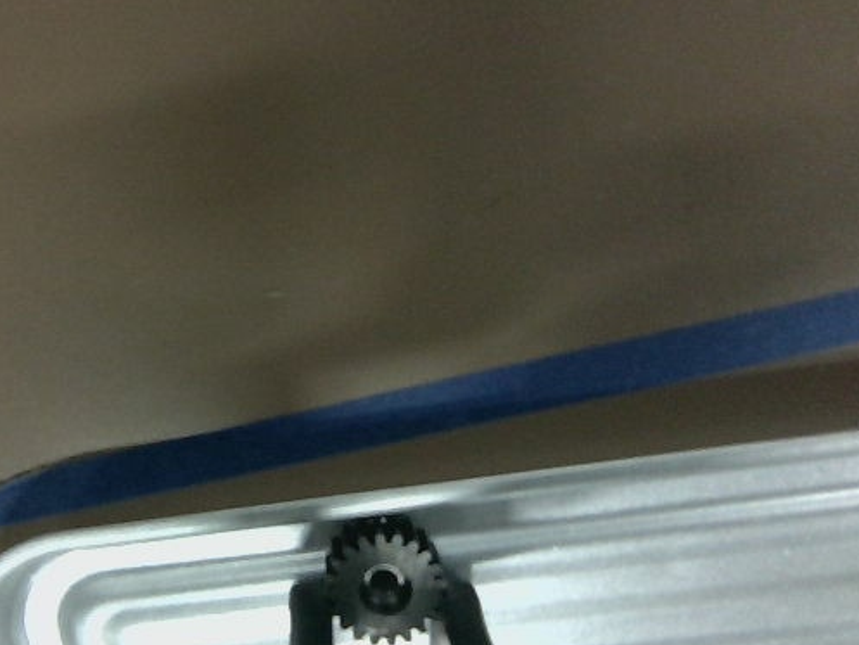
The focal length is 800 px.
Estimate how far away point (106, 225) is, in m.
0.148
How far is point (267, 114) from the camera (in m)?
0.142
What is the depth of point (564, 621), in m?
0.160
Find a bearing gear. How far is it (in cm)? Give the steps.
Position in the image: (384, 574)
Opposite edges: (385, 516), (385, 637)
Span in the image = 637 − 516 = 121 px
Real span ≈ 2.2 cm
Depth = focal length × real span ÷ span in the image = 800 × 2.2 ÷ 121 = 14.5 cm
